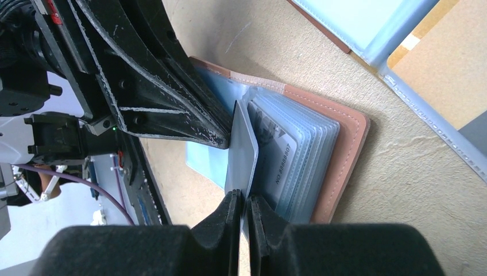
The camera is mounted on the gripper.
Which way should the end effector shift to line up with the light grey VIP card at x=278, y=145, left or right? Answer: It's right for the light grey VIP card at x=278, y=145.
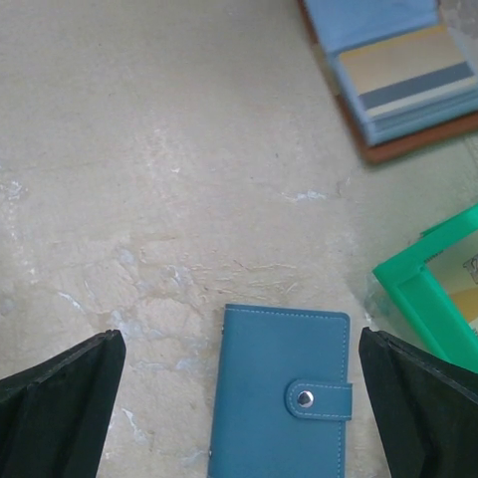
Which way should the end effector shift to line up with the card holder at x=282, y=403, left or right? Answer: It's right for the card holder at x=282, y=403.
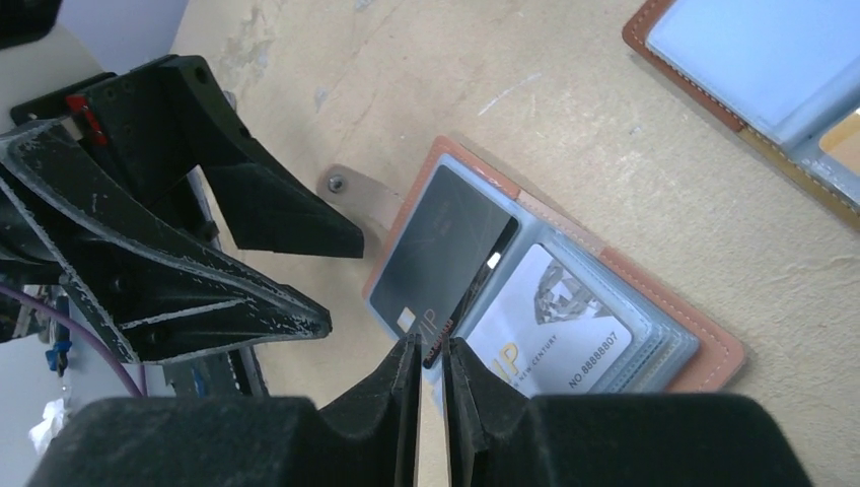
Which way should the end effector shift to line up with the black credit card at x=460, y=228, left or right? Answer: It's right for the black credit card at x=460, y=228.
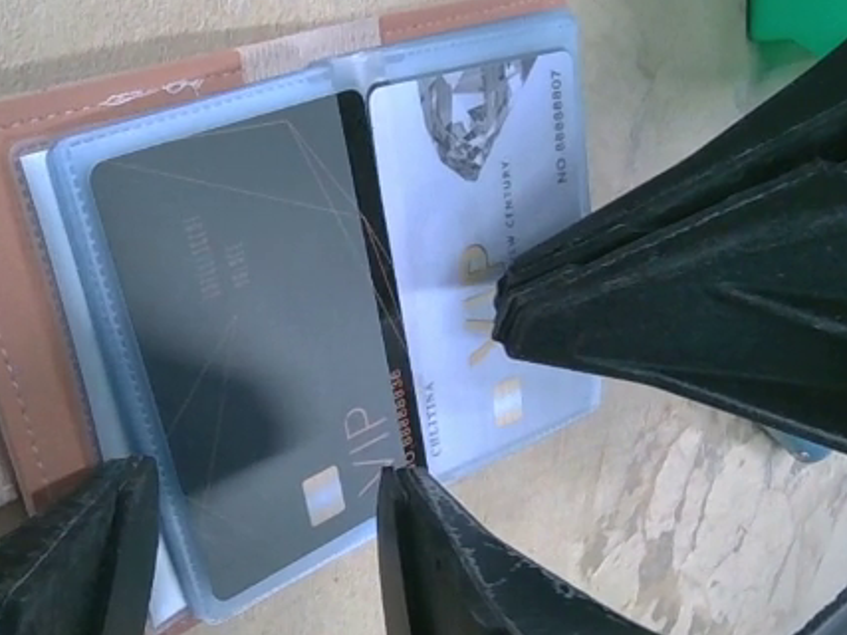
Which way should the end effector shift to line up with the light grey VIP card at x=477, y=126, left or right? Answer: It's right for the light grey VIP card at x=477, y=126.
